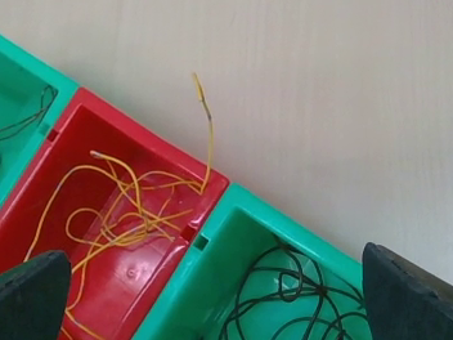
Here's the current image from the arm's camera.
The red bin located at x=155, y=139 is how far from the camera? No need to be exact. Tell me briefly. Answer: Depth: 284 millimetres.
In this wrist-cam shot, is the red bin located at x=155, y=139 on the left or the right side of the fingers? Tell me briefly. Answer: Left, that's it.
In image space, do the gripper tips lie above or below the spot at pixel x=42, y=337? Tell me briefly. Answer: The gripper tips appear above the spot at pixel x=42, y=337 in the image.
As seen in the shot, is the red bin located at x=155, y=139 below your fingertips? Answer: No.
